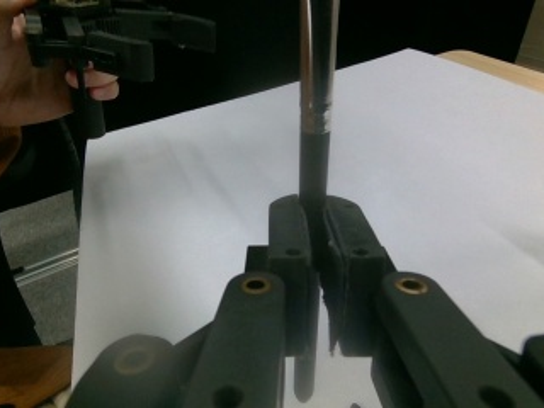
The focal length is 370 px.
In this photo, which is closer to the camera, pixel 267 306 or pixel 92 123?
pixel 267 306

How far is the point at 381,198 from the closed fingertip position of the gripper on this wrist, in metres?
0.211

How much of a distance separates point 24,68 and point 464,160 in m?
0.375

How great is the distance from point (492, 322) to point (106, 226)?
30.4 cm

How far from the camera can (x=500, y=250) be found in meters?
0.247

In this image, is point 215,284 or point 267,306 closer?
point 267,306

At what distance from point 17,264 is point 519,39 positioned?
1.826 meters

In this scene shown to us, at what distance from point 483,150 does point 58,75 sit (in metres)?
0.378

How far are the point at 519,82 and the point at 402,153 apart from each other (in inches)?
10.31

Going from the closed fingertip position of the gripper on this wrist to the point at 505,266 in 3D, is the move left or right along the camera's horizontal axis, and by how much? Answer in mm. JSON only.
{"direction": "right", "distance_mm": 142}

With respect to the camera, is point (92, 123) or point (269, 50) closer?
point (92, 123)

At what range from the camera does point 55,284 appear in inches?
46.48

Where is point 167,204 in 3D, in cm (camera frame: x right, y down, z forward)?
(-9.7, 0.1, 34.4)

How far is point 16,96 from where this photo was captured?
0.295 meters

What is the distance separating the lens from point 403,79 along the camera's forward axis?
489 millimetres

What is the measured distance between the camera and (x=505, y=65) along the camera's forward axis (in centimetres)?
53.1

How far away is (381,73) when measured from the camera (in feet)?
1.684

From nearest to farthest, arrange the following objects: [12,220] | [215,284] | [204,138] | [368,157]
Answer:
[215,284] < [368,157] < [204,138] < [12,220]

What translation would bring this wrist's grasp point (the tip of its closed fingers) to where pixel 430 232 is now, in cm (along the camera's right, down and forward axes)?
(10.7, 1.4, 15.8)

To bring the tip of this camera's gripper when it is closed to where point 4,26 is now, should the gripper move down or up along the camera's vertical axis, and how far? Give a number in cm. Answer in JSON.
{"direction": "up", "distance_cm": 12.9}

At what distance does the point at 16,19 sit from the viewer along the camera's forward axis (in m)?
0.254

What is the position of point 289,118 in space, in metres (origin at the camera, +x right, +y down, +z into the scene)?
(0.022, -0.104, 0.447)

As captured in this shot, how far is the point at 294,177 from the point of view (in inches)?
13.74

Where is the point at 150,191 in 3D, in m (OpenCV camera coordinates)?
(-0.119, -0.013, 0.365)

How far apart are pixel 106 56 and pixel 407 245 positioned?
23.5cm

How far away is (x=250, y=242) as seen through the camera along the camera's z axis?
0.945 ft

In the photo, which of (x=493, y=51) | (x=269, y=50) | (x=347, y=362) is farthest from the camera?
(x=493, y=51)
